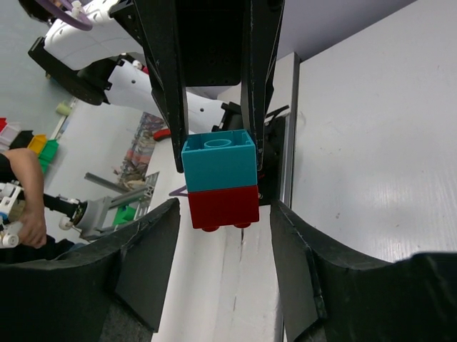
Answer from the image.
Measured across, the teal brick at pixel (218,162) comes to 3.1 cm.
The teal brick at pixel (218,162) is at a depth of 12.2 cm.
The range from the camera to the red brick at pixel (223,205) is 12.8 cm.
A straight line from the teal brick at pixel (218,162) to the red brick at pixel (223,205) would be 2.1 cm long.
